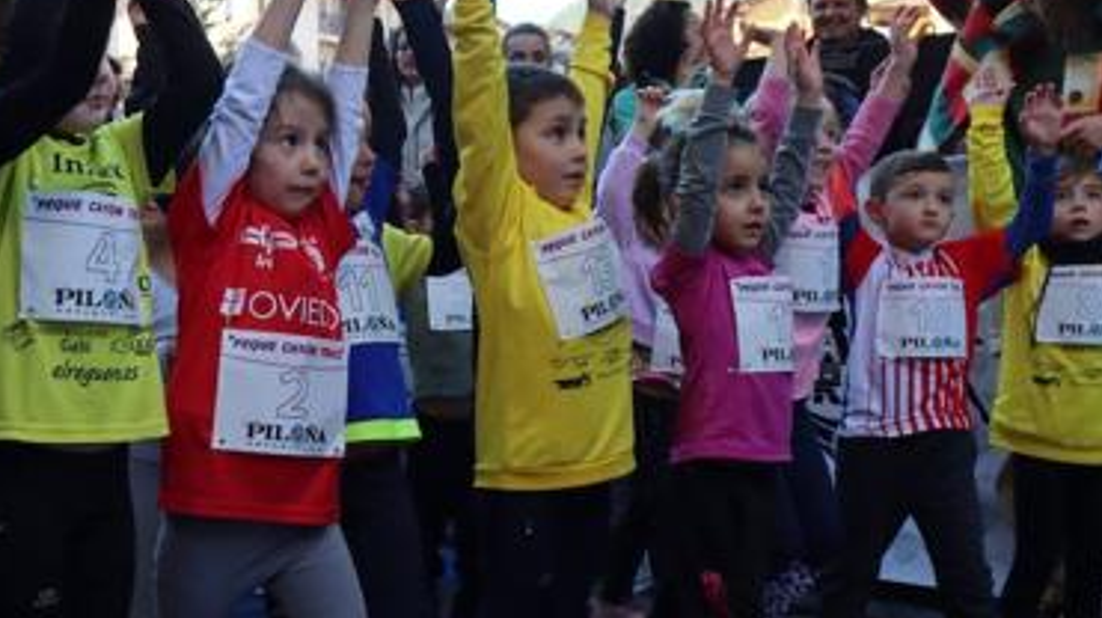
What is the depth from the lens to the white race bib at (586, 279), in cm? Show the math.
Opposite edges: (565, 230), (599, 333)
True size across the view ≈ 25.1 cm
Size in the image = √((599 - 565)² + (333 - 230)²) = 108 px
Focal length ≈ 1670 px
Depth = focal length · true size / size in the image = 1670 · 25.1 / 108 = 388.1 cm
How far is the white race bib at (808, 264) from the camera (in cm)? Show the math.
Opposite edges: (808, 212), (808, 314)
True size across the view ≈ 31.7 cm
Size in the image = 314 - 212 = 102 px
Depth = focal length · true size / size in the image = 1670 · 31.7 / 102 = 519.0 cm
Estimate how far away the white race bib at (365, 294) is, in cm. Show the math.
Opposite edges: (364, 231), (387, 344)
True size across the view ≈ 27.3 cm
Size in the image = √((387 - 364)² + (344 - 231)²) = 115 px
Depth = focal length · true size / size in the image = 1670 · 27.3 / 115 = 396.4 cm
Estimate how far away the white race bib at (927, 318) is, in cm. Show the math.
Opposite edges: (875, 322), (968, 322)
True size across the view ≈ 27.9 cm
Size in the image = 968 - 875 = 93 px
Depth = focal length · true size / size in the image = 1670 · 27.9 / 93 = 501.0 cm
